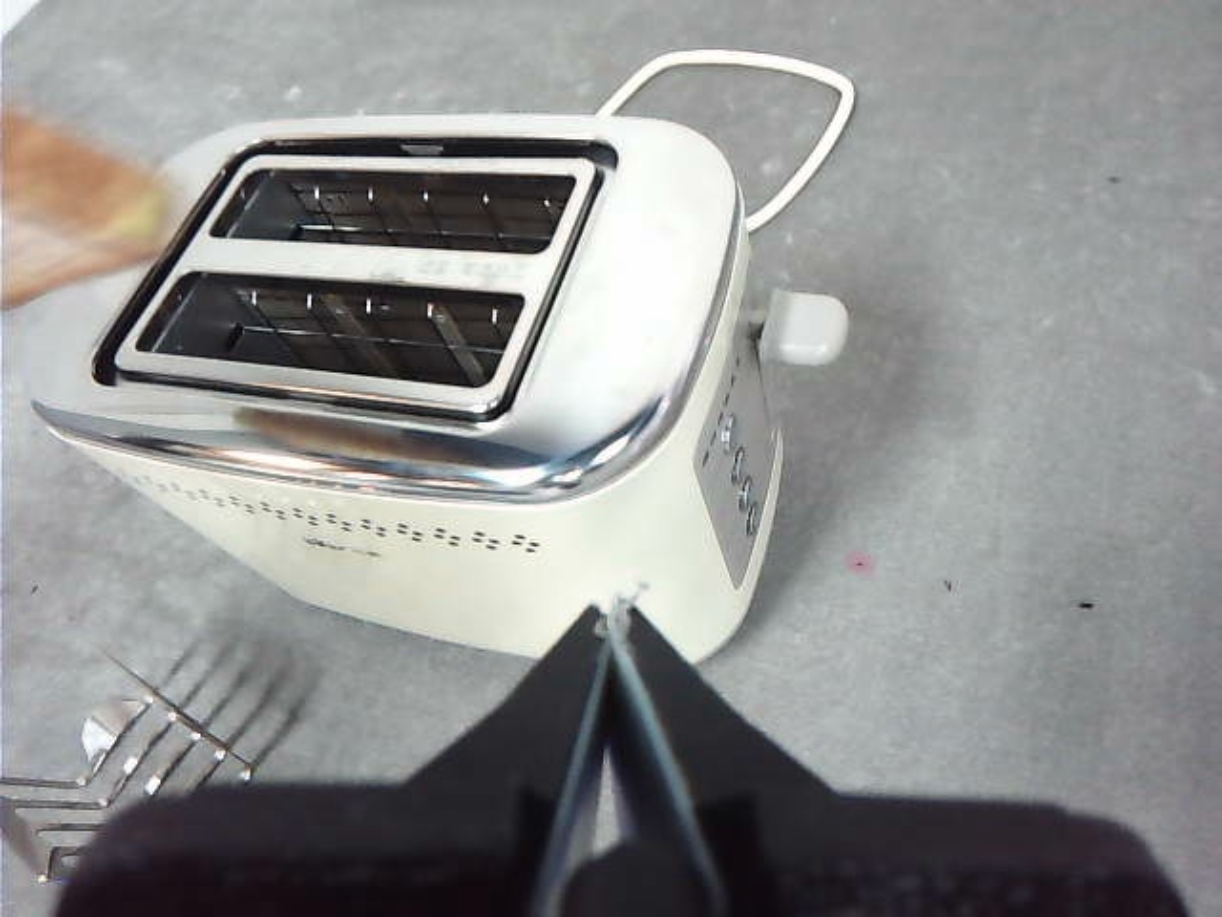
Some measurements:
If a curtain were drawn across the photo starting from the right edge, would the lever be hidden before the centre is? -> yes
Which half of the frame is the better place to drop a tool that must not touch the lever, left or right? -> left
